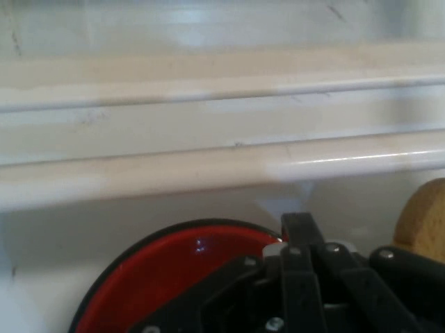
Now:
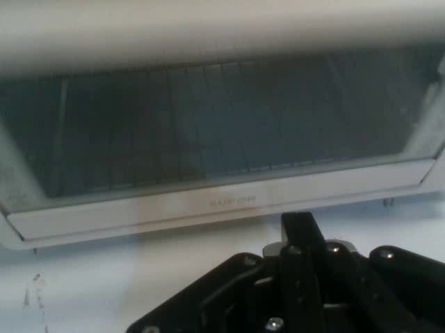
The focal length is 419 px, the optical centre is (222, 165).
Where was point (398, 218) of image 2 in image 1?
out of view
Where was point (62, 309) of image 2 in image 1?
[30, 16]
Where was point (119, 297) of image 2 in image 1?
[96, 12]
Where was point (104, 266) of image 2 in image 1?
out of view
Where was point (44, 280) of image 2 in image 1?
out of view
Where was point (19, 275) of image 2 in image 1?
out of view
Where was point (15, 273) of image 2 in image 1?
out of view
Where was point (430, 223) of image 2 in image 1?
out of view
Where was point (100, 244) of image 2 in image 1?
out of view
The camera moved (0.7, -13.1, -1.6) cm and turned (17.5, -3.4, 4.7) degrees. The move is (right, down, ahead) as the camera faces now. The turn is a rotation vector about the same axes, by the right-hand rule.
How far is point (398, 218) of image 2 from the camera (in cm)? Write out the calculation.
Same point in image 1: out of view, so can't triangulate
Estimated depth ≈ 45.3 cm
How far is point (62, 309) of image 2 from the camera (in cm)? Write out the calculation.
Same point in image 1: (30, 16)
Lens distortion: small
Corrected for the turn = (30, 16) rotated by (-17.5, 3.4, -4.7) degrees = (63, 165)
Disparity in y = 165 - 309 = -144 px
Pixels from centre = 165 - 165 = 0 px
Depth = (focal length * move down - pixels from centre * move ahead) / disparity = (419 * (-13.1) - 0 * (-1.6)) / (-144) = (-5488.9 - 0) / (-144) = -5488.9 / (-144) = 38.1 cm
